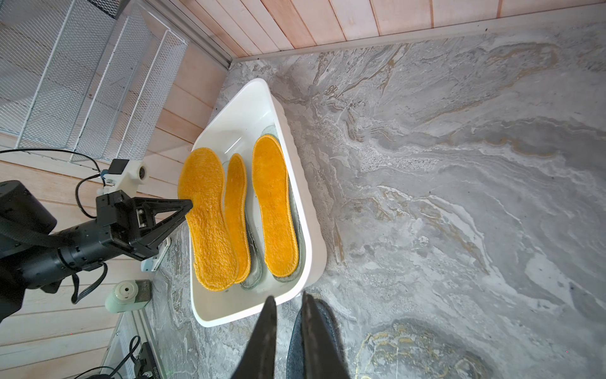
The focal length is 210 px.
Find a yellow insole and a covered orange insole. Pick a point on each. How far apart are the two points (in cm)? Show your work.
Yellow insole: pixel (270, 174), depth ≈ 36.5 cm
Covered orange insole: pixel (236, 170), depth ≈ 42.6 cm
Difference in the image plane ≈ 7.4 cm
Depth difference = 42.6 − 36.5 = 6.1 cm
Straight-line distance = √(difference in the image plane² + depth difference²) = √(7.4² + 6.1²) = 9.6 cm
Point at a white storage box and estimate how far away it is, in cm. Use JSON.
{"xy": [253, 111], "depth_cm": 43.1}
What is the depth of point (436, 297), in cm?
21.3
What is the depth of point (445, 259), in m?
0.216
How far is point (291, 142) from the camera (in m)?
0.333
